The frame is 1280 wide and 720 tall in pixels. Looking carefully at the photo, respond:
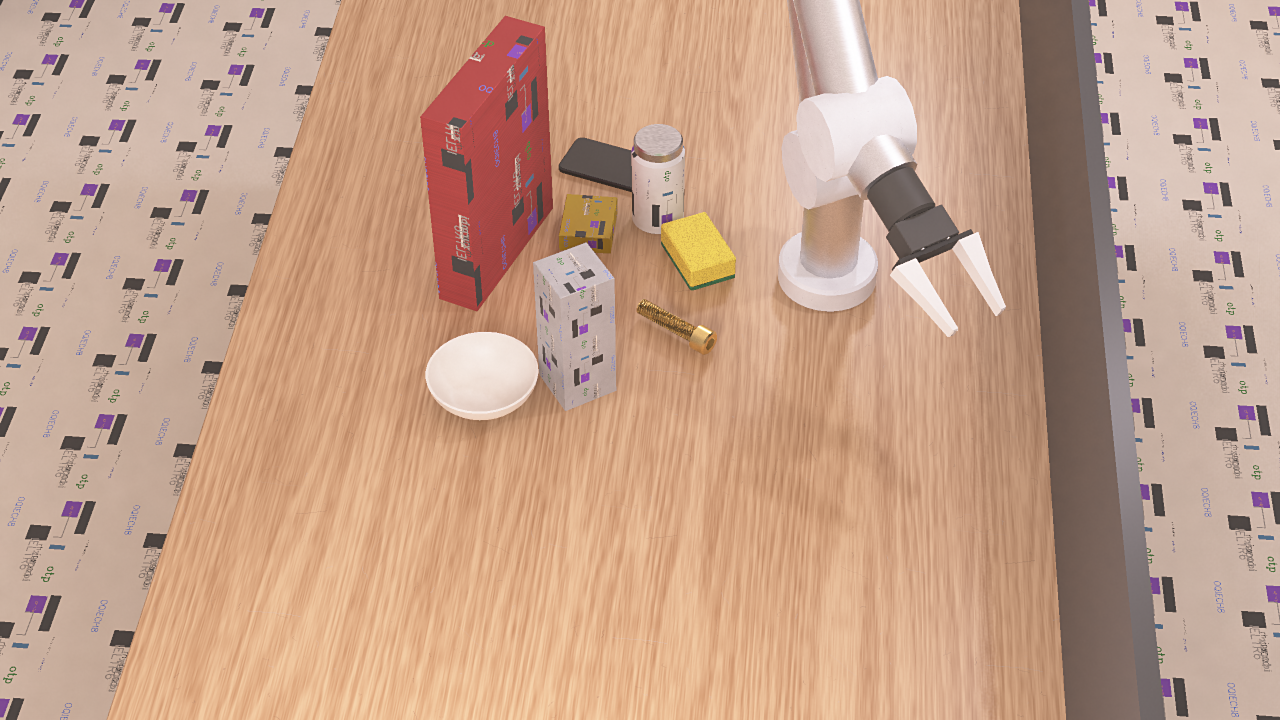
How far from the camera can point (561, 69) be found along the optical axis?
276.3 centimetres

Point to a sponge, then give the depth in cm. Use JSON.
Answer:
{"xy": [698, 251], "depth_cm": 245.7}

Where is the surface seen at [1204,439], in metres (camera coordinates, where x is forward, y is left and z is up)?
(3.303, -0.932, -0.131)

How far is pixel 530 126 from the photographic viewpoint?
2.410 metres

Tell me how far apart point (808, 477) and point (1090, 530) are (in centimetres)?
39.1

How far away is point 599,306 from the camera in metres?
2.229

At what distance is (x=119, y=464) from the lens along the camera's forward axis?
3.272m

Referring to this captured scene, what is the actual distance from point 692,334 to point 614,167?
13.33 inches

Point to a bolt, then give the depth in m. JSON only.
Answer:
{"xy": [679, 327], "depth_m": 2.385}

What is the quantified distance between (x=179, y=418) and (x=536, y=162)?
1.140 m

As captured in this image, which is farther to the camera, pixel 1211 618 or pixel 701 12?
pixel 1211 618

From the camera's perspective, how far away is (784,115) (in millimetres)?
2692

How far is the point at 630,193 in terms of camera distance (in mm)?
2584

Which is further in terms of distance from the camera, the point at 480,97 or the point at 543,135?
the point at 543,135

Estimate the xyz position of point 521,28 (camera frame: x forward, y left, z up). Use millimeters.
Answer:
(2354, 139, 390)

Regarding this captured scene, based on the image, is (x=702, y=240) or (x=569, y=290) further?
(x=702, y=240)

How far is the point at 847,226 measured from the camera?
236.5 centimetres

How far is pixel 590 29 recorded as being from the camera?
2.826 metres

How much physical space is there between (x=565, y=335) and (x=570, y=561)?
25.4cm
